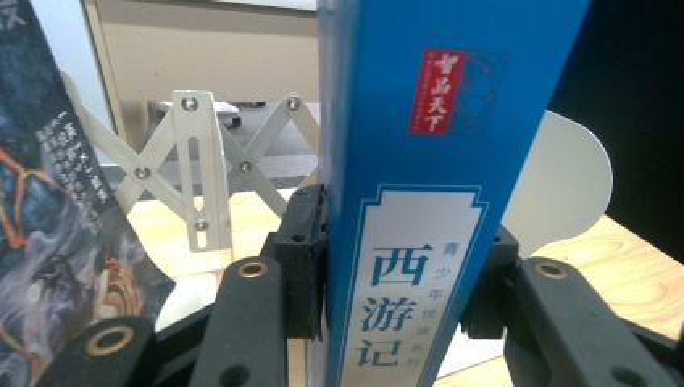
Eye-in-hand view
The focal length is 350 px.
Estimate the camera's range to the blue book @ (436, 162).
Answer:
0.058 m.
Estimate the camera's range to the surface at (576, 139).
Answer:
0.211 m.
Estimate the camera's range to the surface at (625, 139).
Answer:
1.049 m.
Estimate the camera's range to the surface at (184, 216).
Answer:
0.264 m.
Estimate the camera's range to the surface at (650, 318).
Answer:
0.320 m.
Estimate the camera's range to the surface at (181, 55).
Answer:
1.254 m.
